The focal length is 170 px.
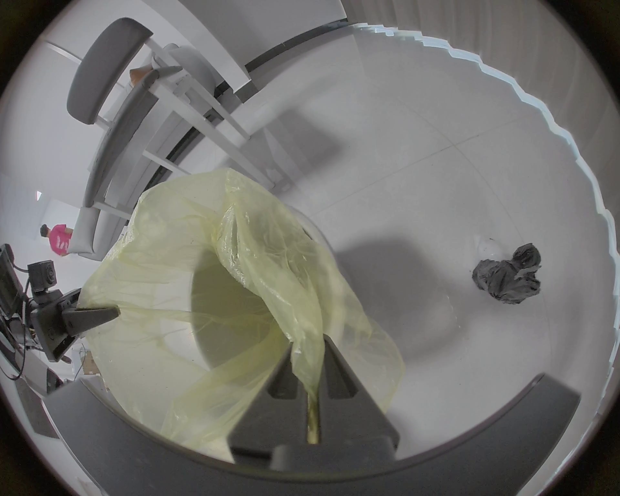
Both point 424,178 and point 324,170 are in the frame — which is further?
point 324,170

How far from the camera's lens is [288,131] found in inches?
22.27

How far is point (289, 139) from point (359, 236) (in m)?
0.454

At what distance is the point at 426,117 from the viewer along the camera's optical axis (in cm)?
36.3

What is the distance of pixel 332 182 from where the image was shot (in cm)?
43.7

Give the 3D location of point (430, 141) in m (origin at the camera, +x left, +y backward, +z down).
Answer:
(-0.333, -0.347, -0.294)

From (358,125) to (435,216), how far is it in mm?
369

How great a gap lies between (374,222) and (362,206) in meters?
0.052

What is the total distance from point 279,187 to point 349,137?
26.7 cm

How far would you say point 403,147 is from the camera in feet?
1.234

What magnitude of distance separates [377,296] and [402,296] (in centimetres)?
5.3

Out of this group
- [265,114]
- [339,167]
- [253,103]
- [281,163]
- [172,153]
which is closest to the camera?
[339,167]

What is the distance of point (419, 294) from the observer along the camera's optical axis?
29.9 cm

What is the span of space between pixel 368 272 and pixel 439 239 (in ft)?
0.572

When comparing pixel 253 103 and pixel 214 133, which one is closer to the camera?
pixel 214 133

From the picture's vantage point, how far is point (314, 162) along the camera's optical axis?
47.7 centimetres

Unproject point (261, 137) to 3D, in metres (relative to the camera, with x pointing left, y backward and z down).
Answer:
(0.210, -0.628, -0.482)

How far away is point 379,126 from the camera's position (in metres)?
0.418

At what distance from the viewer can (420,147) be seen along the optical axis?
0.357 metres

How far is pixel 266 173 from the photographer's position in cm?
55.0

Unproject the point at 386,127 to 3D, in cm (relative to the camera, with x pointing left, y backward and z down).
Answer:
(-23.2, -40.8, -36.4)

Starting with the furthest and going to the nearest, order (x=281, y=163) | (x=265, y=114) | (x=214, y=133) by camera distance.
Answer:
(x=265, y=114), (x=281, y=163), (x=214, y=133)

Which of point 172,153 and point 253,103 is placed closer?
point 253,103
